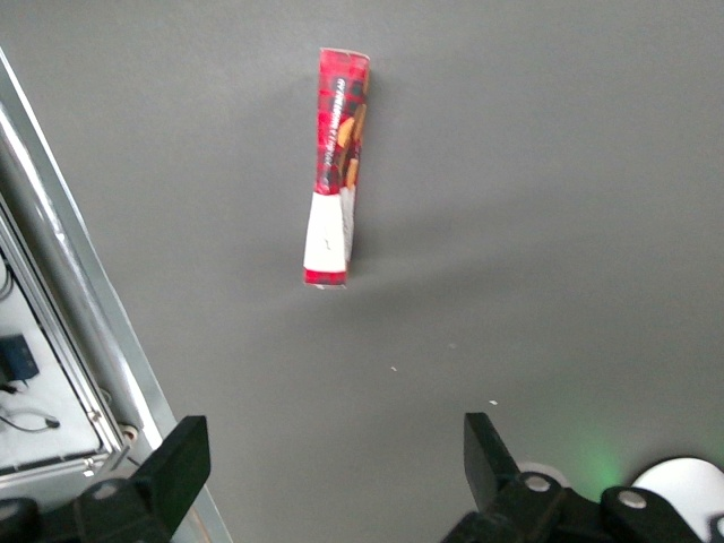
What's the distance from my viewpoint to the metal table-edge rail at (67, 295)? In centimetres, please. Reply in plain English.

The metal table-edge rail at (67, 295) sits about 52.9 cm away.

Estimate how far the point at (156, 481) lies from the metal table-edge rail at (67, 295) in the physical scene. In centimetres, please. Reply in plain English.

I'd say 51.5 cm.

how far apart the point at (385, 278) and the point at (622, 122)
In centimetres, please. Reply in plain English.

My estimate is 31.9 cm.

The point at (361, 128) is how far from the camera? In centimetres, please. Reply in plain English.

45.1 cm.

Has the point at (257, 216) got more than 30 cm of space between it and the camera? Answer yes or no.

Yes.

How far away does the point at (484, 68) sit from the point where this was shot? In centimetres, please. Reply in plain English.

The point at (484, 68) sits about 46.2 cm away.

